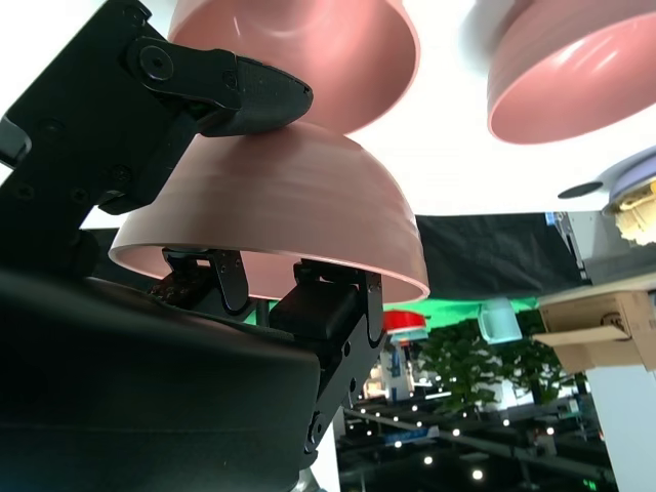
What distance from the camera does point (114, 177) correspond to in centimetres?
7.2

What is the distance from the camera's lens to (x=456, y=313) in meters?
0.92

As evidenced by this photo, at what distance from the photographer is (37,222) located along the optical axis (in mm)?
62

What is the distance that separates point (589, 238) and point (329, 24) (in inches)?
64.41

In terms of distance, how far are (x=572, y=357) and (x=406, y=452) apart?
396.4cm

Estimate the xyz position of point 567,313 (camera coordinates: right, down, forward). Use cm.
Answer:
(108.5, 29.4, 183.8)

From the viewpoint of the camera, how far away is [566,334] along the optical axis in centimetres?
179.9

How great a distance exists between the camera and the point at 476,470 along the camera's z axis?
4996mm

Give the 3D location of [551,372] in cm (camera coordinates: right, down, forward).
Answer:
(198.0, 110.6, 358.5)

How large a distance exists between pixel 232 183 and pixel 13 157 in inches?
1.93

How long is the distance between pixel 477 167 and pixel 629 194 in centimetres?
22.2

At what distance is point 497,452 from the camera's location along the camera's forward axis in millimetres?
4942

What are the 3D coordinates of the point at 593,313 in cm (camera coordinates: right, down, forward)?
(116.9, 28.5, 177.7)

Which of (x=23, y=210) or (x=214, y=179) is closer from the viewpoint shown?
(x=23, y=210)

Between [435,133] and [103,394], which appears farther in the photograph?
[435,133]

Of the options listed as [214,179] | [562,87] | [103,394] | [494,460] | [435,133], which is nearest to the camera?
[103,394]

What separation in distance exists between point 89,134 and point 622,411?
284.7 centimetres

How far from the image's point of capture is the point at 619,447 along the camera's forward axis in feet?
7.32

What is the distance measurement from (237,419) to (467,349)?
419.4cm

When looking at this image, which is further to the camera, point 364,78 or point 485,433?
point 485,433

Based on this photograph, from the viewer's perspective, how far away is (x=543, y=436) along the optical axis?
15.186 feet

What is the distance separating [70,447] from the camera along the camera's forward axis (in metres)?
0.05

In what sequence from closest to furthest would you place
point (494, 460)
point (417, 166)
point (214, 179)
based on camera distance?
point (214, 179) < point (417, 166) < point (494, 460)
